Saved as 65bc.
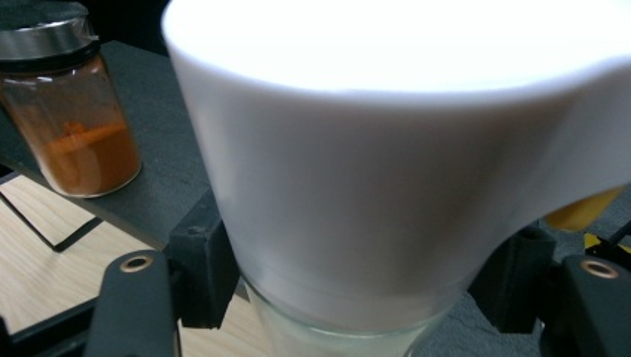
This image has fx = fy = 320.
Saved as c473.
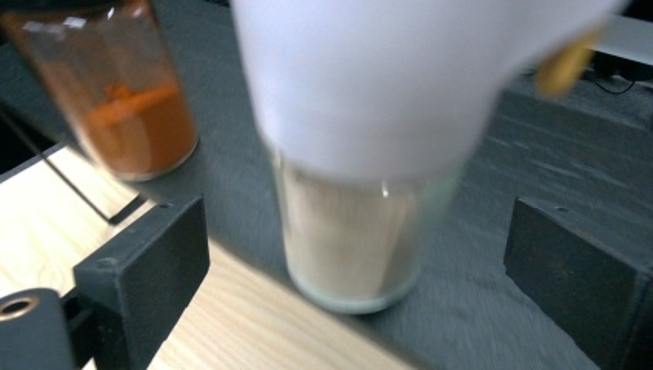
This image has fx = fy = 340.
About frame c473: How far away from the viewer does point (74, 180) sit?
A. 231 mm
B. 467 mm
B
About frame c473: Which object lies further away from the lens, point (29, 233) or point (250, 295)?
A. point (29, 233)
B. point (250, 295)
A
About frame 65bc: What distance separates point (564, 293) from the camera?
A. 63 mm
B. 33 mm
A
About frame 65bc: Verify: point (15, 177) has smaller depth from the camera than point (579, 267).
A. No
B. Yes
A
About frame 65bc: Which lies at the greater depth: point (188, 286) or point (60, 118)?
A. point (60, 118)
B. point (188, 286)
A
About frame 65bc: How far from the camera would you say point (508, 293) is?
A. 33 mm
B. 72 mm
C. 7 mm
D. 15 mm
B
